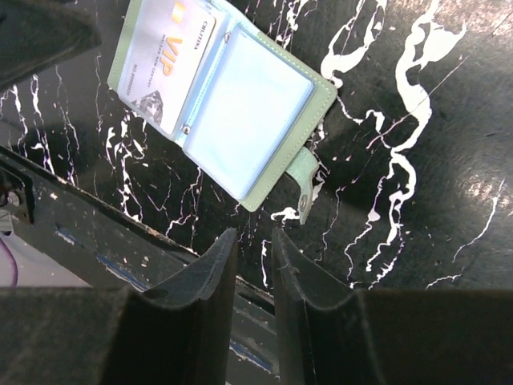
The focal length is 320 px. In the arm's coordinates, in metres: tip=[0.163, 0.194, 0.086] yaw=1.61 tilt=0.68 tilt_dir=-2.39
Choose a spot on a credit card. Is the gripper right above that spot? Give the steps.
Credit card: at (173, 30)
Where the gripper would land: (305, 191)
Error right in the image ~ -0.091 m
Error up in the image ~ 0.100 m
Image right, in the arm's axes = (cos(yaw), sin(yaw)) = (cos(1.61), sin(1.61)) = (-0.039, 0.999)
Image up, in the arm's axes = (-sin(yaw), cos(yaw)) = (-0.999, -0.039)
Move = error right * image right + error up * image up = -0.091 * (-0.039, 0.999) + 0.100 * (-0.999, -0.039) = (-0.096, -0.095) m
Target = tip + move = (0.163, 0.194) + (-0.096, -0.095) = (0.067, 0.099) m
Length of the move = sqrt((-0.096)**2 + (-0.095)**2) = 0.135 m
Lined up (within 0.02 m)? 0.135 >= 0.02, so no
